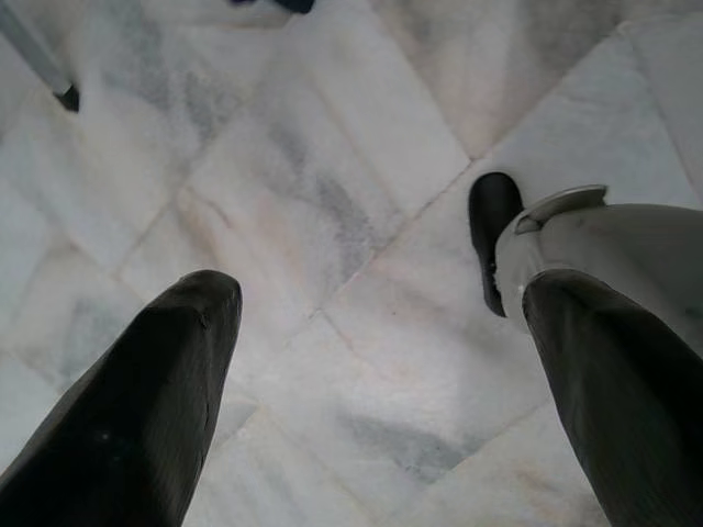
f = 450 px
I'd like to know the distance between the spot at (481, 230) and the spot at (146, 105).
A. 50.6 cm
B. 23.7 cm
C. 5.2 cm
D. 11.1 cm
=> A.
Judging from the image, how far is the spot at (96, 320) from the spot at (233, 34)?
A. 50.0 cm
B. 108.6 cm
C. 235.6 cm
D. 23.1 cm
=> A.
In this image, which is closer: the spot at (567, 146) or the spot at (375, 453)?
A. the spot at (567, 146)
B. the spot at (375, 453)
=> A.
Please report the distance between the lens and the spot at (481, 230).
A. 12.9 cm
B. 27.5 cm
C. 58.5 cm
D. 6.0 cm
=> C.
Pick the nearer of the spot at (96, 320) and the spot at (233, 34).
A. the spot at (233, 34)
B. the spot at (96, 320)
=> A.
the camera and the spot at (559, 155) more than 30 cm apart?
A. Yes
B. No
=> A.
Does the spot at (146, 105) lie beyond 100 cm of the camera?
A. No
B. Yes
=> A.
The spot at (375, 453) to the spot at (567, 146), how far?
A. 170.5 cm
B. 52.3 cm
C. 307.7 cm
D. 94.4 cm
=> B.
